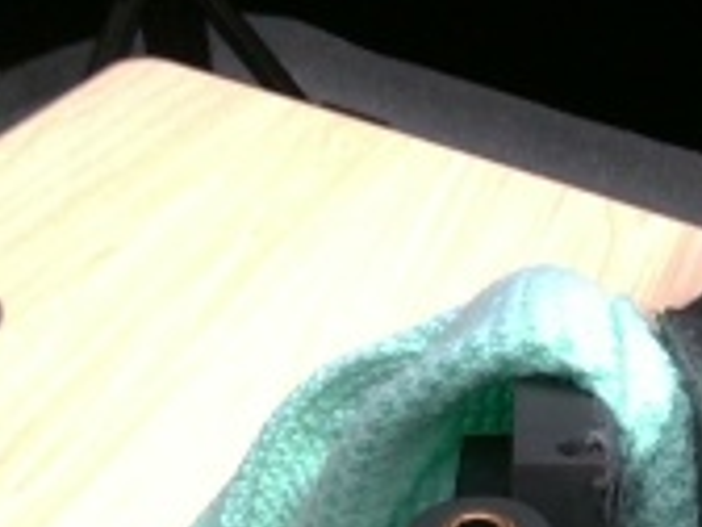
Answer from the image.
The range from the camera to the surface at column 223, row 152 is 568 mm.
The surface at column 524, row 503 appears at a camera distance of 76 mm.
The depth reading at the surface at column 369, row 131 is 587 mm.
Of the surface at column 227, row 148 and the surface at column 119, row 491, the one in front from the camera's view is the surface at column 119, row 491.
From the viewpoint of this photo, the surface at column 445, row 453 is 108 mm away.
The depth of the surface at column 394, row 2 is 1714 mm.
